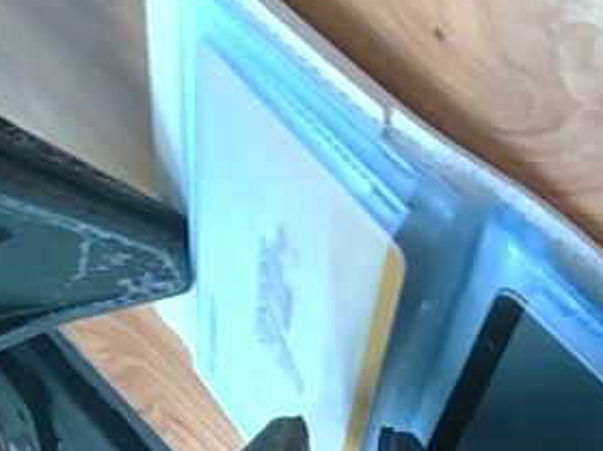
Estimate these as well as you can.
> Check whether the distance from the camera to pixel 312,303 exceeds 70 millimeters. (yes/no)
yes
> How far from the camera would you say pixel 377,130 is, in mm? Roughly is fine. Leave out the unit.
129
> Distance of pixel 537,247 from the lens, in mm? Roughly is fine. Leave out the unit.
116
> Pixel 301,316 is how far from the camera, in mm? Roughly is fine. Leave out the unit.
154
> Tell me which of pixel 137,257 and pixel 534,268 is more distant from the lens.
pixel 137,257
